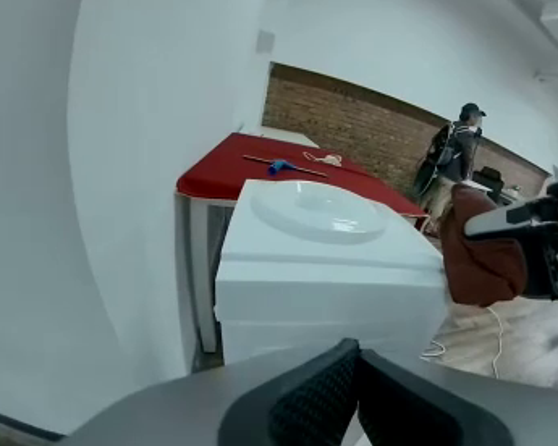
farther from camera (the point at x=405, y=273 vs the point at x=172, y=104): the point at x=172, y=104
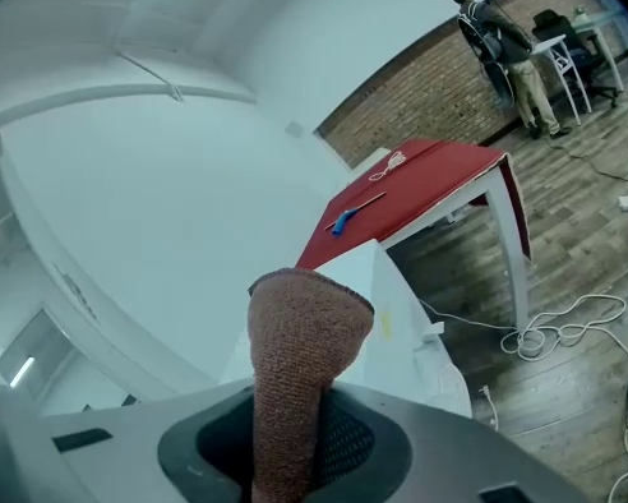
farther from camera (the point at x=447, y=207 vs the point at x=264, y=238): the point at x=264, y=238
